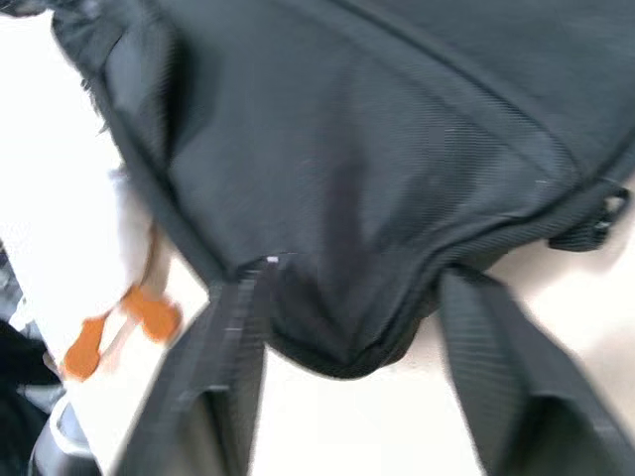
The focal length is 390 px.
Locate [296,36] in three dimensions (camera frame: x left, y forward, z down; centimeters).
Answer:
(0.7, 13.6, -7.0)

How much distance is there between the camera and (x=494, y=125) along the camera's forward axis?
0.328ft

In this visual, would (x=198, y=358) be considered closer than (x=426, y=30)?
Yes

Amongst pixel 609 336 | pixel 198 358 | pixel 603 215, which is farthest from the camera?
pixel 609 336

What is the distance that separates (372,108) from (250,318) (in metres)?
0.075

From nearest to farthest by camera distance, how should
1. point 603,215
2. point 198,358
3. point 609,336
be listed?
1. point 198,358
2. point 603,215
3. point 609,336

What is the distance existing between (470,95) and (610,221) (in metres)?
0.047

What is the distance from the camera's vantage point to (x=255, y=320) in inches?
2.79

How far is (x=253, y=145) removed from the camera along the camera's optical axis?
131mm

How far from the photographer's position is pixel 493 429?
0.211 ft

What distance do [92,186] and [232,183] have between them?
0.144 m

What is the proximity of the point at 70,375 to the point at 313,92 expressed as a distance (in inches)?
7.87

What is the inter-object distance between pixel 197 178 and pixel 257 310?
82 millimetres

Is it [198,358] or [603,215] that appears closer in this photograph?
[198,358]

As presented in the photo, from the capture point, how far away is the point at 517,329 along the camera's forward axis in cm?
6.6

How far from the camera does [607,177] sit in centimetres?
9.1

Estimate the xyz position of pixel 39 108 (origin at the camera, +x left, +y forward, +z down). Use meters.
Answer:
(0.226, 0.313, -0.103)

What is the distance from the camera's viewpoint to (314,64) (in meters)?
0.129

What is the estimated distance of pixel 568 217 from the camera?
3.49 inches

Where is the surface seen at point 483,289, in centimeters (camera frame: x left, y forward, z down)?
(-3.3, 7.7, 1.1)

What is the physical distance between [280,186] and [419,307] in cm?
5.5

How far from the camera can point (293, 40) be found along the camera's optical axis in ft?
0.447

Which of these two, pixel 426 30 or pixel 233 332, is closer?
pixel 233 332
